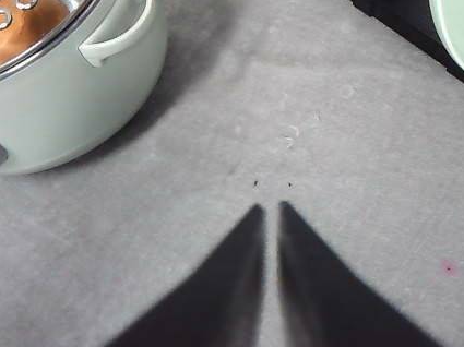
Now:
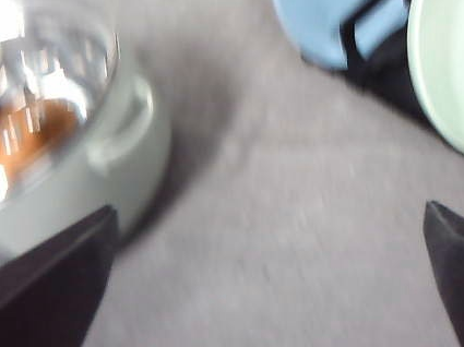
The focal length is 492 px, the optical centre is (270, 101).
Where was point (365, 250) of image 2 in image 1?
[357, 167]
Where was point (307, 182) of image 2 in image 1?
[304, 98]
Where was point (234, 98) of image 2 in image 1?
[235, 9]
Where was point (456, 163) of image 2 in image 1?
[458, 90]
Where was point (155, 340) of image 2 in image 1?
[141, 236]
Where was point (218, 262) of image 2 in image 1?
[209, 167]
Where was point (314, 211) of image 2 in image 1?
[309, 126]
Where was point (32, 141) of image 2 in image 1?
[21, 29]
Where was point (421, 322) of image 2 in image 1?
[406, 237]
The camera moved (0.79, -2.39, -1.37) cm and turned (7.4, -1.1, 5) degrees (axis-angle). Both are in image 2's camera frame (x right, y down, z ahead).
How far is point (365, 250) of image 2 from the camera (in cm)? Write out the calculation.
Match in image 1: (357, 167)
Lens distortion: small
Corrected for the turn = (357, 167) rotated by (-7.4, 1.1, -5) degrees = (378, 225)
Shift in y = 225 − 250 = -25 px
Pixels from centre = 225 − 101 = 124 px
Depth = (focal length × move down − pixels from centre × move ahead) / shift = (492 × (-2.39) − 124 × (-1.37)) / (-25) = (-1175.88 − (-169.88)) / (-25) = -1006 / (-25) = 40.2 cm
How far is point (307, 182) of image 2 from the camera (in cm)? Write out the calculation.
Match in image 1: (304, 98)
Lens distortion: small
Corrected for the turn = (304, 98) rotated by (-7.4, 1.1, -5) degrees = (316, 158)
Shift in y = 158 − 182 = -24 px
Pixels from centre = 158 − 101 = 57 px
Depth = (focal length × move down − pixels from centre × move ahead) / shift = (492 × (-2.39) − 57 × (-1.37)) / (-24) = (-1175.88 − (-78.09)) / (-24) = -1097.79 / (-24) = 45.7 cm
